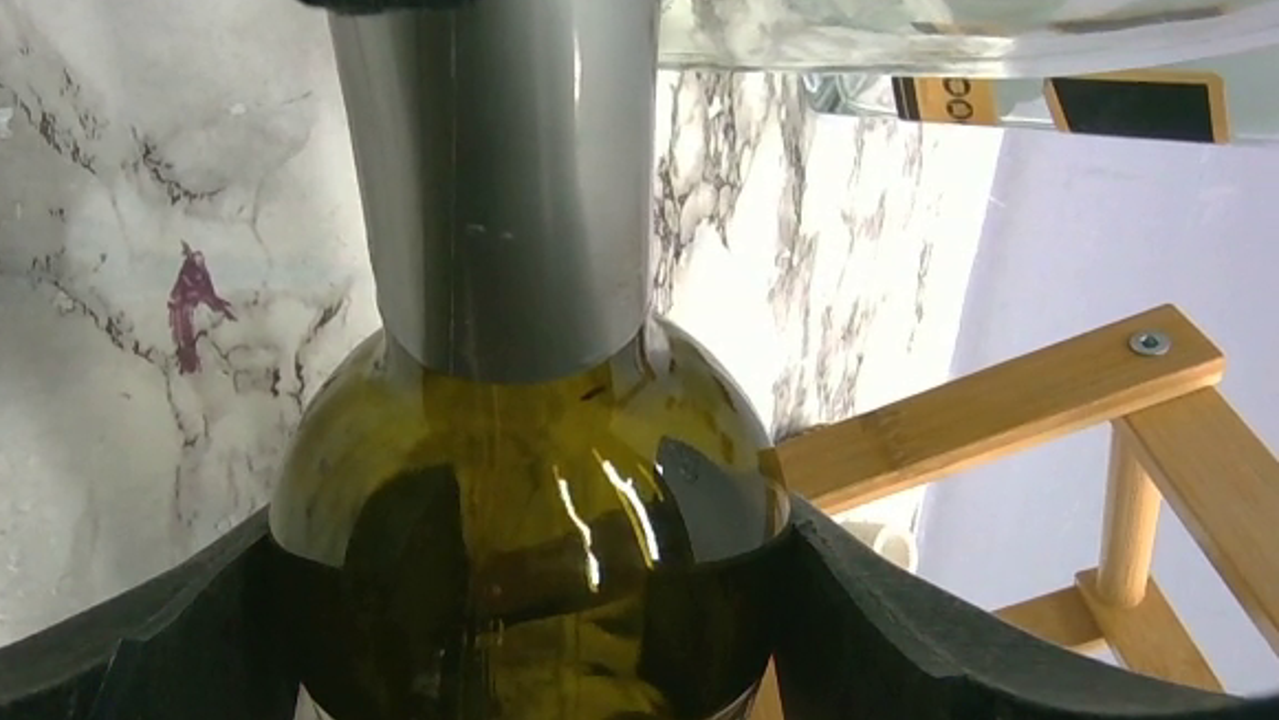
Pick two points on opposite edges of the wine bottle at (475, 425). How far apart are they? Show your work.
True size ~ 5.7 cm
Opposite edges: (285, 462), (728, 377)
Apparent size = sqrt((728 - 285)**2 + (462 - 377)**2) = 451 px
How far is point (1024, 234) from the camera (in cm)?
54.5
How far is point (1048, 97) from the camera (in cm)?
28.8
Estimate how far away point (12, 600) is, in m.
0.18
